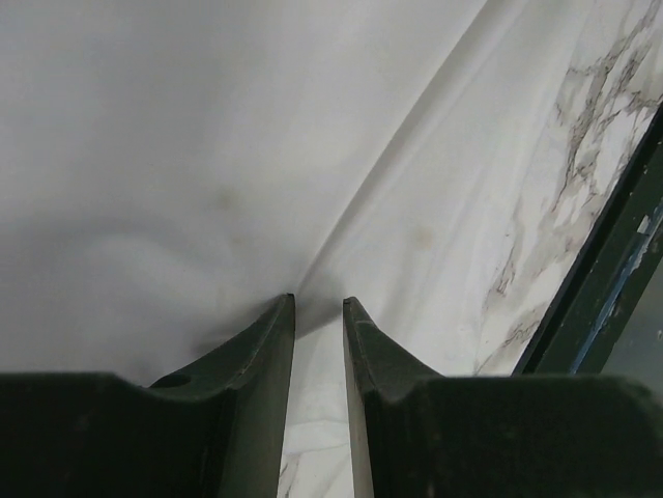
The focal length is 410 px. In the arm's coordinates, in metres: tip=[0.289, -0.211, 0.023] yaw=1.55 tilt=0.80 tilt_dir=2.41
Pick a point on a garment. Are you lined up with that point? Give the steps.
Garment: pixel (210, 158)
Going straight down, the gripper lands at: (304, 297)
Gap right in the picture ≈ -0.033 m
Gap up in the picture ≈ 0.053 m
Picture right, in the arm's axes = (cos(yaw), sin(yaw)) = (cos(1.55), sin(1.55)) = (0.021, 1.000)
Picture up, in the arm's axes = (-sin(yaw), cos(yaw)) = (-1.000, 0.021)
Move = gap right × picture right + gap up × picture up = -0.033 × (0.021, 1.000) + 0.053 × (-1.000, 0.021) = (-0.054, -0.032) m
New position = tip + move = (0.289, -0.211) + (-0.054, -0.032) = (0.235, -0.243) m
Distance to move = √((-0.054)² + (-0.032)²) = 0.063 m
Lined up (within 0.02 m)? 0.063 ≥ 0.02, so no
